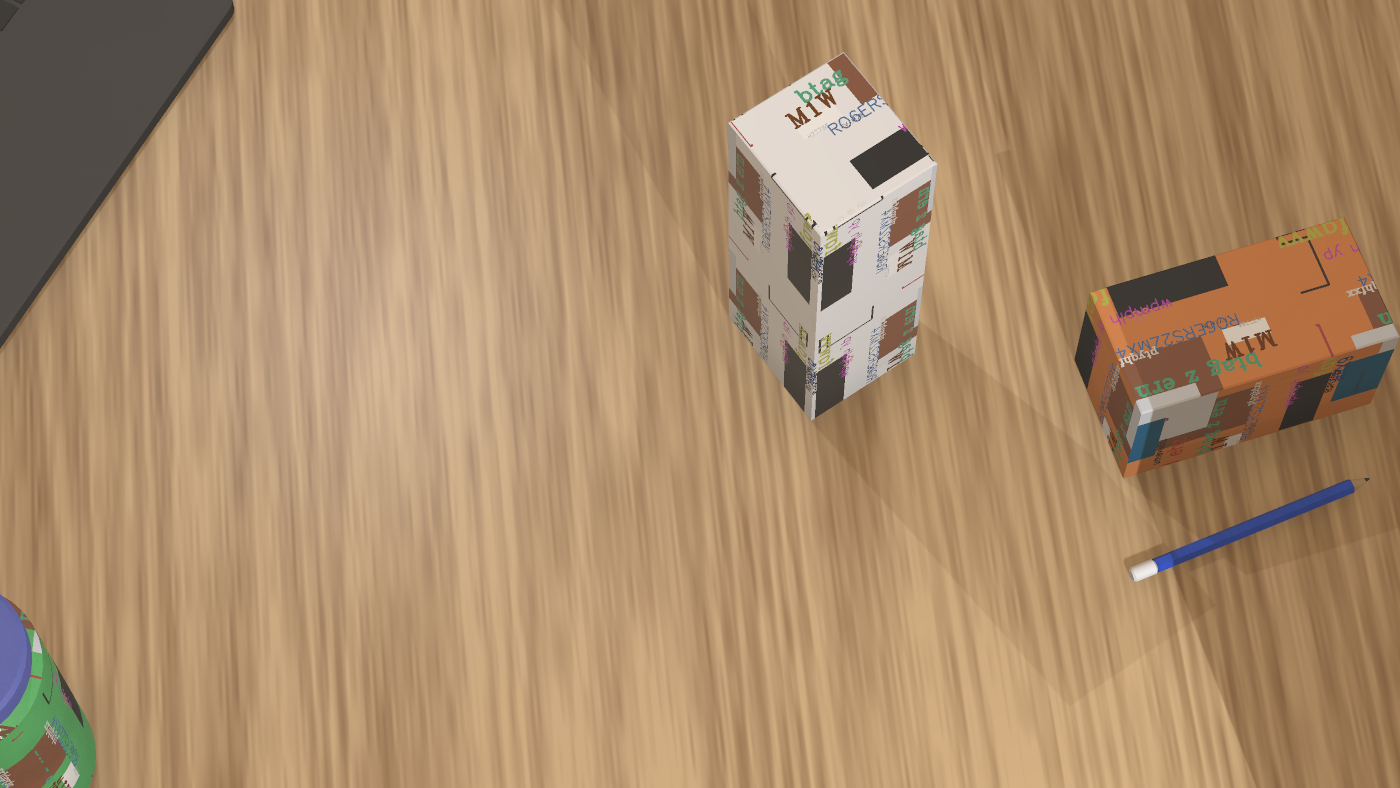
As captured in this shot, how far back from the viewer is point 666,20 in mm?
1645

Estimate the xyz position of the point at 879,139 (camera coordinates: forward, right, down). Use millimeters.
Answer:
(1387, 81, -114)

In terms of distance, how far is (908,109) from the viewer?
162.1 cm

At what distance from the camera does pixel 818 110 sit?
139.3 cm

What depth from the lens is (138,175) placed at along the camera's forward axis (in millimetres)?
1609

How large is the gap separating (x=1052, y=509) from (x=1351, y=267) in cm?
18.6

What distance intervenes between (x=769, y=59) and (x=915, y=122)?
0.09 m

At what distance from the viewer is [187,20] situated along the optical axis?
163.4 centimetres

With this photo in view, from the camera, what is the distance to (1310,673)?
58.50 inches

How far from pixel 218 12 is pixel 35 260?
16.9 centimetres

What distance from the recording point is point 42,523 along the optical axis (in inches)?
60.09

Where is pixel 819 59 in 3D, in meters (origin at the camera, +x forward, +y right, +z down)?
(1.634, 0.063, -0.177)

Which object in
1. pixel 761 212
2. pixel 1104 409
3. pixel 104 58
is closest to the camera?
pixel 761 212

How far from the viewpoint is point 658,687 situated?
4.877 feet

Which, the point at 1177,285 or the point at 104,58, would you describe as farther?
the point at 104,58

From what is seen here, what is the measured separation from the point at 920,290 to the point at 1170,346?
0.402ft

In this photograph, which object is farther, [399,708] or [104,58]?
[104,58]
